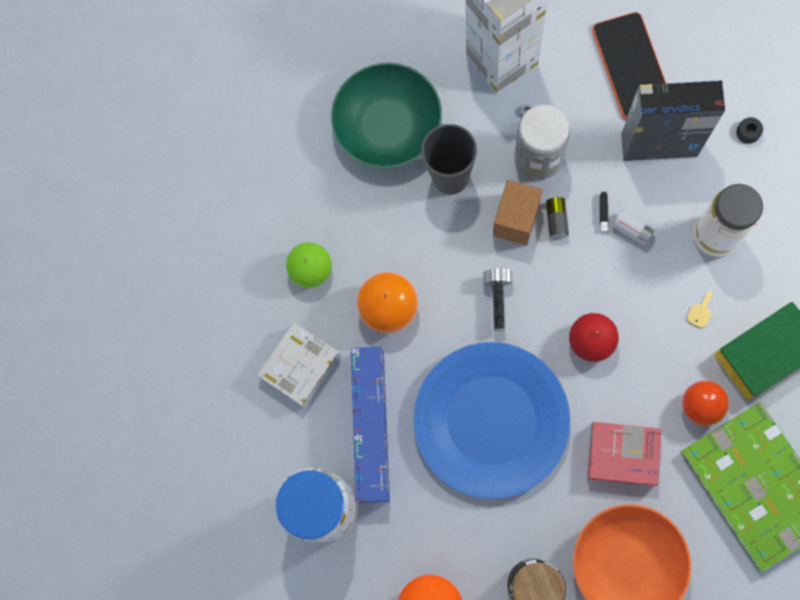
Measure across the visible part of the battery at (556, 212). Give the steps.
True size ≈ 5.5 cm
Edge pixels: (555, 197), (559, 238)
Size in the image = sqrt((559 - 555)^2 + (238 - 197)^2) = 41 px
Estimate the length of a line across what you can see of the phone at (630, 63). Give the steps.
True size ≈ 7.2 cm
Edge pixels: (606, 72), (656, 55)
Size in the image = sqrt((656 - 606)^2 + (72 - 55)^2) = 53 px
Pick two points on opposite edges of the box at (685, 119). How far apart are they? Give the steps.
True size ≈ 12.2 cm
Edge pixels: (625, 123), (720, 118)
Size in the image = sqrt((720 - 625)^2 + (123 - 118)^2) = 95 px
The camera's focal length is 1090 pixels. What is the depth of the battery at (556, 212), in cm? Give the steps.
Depth = focal length * true size / size in the image = 1090 * 5.5 / 41 = 146.2 cm
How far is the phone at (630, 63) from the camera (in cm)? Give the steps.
Depth = focal length * true size / size in the image = 1090 * 7.2 / 53 = 148.1 cm
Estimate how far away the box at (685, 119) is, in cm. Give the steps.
Depth = focal length * true size / size in the image = 1090 * 12.2 / 95 = 140.0 cm
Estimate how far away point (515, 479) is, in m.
1.375
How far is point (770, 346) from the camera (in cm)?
136.3
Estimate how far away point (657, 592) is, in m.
1.339
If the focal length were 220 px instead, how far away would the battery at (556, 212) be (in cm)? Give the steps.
Depth = focal length * true size / size in the image = 220 * 5.5 / 41 = 29.5 cm
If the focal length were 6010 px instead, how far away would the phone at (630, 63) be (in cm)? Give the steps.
Depth = focal length * true size / size in the image = 6010 * 7.2 / 53 = 816.5 cm
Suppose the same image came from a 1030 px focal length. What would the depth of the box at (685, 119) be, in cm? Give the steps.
Depth = focal length * true size / size in the image = 1030 * 12.2 / 95 = 132.3 cm
